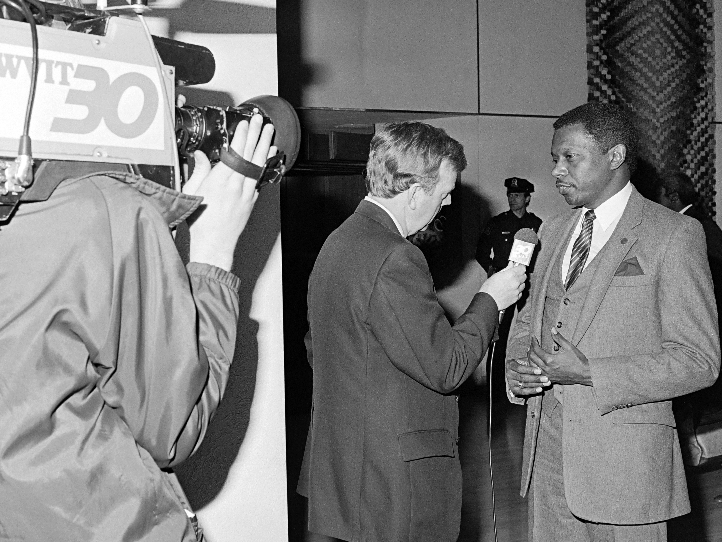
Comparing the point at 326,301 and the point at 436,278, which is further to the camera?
the point at 436,278

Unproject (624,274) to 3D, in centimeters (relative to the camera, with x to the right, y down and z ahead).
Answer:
(62, 1, 232)

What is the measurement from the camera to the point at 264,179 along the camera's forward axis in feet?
4.62

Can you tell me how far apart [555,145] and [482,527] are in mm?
2574

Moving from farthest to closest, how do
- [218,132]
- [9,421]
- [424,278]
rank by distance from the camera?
[424,278] > [218,132] > [9,421]

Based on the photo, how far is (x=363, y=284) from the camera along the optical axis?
220 cm

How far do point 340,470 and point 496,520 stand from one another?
138 cm

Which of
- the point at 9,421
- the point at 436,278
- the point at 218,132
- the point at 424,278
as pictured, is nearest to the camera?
the point at 9,421

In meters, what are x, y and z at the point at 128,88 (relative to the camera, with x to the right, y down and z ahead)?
(-0.29, -0.23, 1.21)

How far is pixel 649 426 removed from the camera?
2.32 metres

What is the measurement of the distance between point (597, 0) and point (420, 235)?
3.28 metres

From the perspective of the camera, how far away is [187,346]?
1.17 meters

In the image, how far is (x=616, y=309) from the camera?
2.32 metres

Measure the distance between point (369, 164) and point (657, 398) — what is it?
0.87m

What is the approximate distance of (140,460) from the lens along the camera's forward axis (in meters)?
1.19

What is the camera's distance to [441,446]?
2249mm

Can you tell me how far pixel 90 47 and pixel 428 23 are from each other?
6.82 meters

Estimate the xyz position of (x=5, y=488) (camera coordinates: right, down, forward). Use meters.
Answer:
(-0.42, 0.26, 1.15)

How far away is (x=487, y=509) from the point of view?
486 centimetres

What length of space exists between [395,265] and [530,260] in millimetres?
426

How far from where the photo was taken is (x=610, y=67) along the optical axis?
8.76 m

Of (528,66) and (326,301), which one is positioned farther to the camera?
(528,66)

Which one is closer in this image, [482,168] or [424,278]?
[424,278]
